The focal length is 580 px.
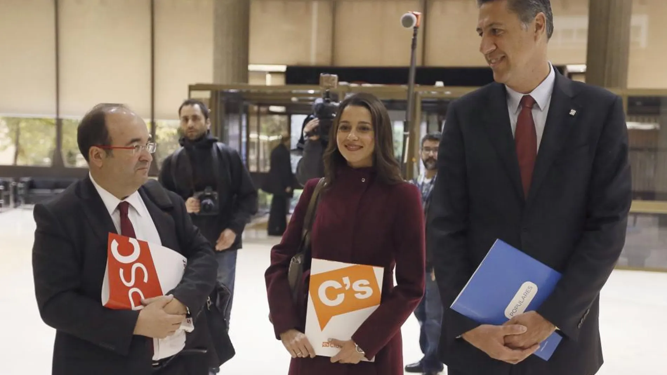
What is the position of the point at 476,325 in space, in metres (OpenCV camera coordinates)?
(0.37, 0.36, 1.49)

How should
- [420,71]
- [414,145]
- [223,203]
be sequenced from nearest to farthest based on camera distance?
[223,203]
[414,145]
[420,71]

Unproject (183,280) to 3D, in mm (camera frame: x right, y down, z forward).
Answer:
(-456, 281, 1749)

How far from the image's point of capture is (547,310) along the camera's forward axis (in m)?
1.41

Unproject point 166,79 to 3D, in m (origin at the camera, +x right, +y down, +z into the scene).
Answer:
(-3.80, -2.45, 13.09)

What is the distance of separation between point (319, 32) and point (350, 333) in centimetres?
1159

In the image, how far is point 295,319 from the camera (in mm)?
1938

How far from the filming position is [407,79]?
1252cm

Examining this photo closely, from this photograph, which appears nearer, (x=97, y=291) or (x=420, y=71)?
(x=97, y=291)

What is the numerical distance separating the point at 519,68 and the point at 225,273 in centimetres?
262

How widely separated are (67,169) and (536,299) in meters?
13.9

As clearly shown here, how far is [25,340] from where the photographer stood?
4.35m

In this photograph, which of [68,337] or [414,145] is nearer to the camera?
[68,337]

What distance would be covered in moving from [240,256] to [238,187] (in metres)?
4.21

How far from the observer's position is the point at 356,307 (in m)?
1.85

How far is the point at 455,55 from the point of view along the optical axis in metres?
12.6

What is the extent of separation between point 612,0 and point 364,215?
934 cm

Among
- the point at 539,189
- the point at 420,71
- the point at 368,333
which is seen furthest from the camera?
the point at 420,71

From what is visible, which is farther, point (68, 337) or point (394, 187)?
point (394, 187)

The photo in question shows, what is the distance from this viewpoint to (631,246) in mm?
7531

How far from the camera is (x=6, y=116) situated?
13.6m

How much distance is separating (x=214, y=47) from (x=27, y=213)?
5.30m

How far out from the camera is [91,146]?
167cm
